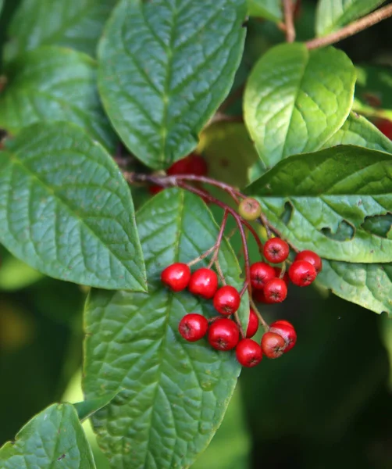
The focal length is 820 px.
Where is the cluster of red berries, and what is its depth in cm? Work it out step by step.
Position in the image: (223, 324)
Endpoints: (162, 272), (279, 355)
Size in the image = sqrt((279 - 162)**2 + (355 - 272)**2) = 143 px
Actual size ~ 3.4 cm
Distance = focal length * actual size / size in the image = 820 * 3.4 / 143 = 19.5 cm
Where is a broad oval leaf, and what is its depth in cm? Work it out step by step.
Position in the image: (156, 349)
Endpoints: (147, 466), (177, 189)
Size in the image = sqrt((177 - 147)**2 + (466 - 189)**2) = 279 px
Actual size ~ 6.9 cm
Distance = focal length * actual size / size in the image = 820 * 6.9 / 279 = 20.3 cm
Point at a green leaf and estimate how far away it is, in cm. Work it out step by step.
Position in the image: (297, 99)
Endpoints: (258, 151), (337, 51)
Size in the image = sqrt((337 - 258)**2 + (151 - 51)**2) = 127 px
Actual size ~ 3.3 cm
Distance = focal length * actual size / size in the image = 820 * 3.3 / 127 = 21.3 cm
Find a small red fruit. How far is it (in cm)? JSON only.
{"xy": [223, 334], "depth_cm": 19.5}
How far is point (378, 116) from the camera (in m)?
0.231
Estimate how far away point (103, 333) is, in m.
0.204
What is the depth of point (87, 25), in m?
0.267
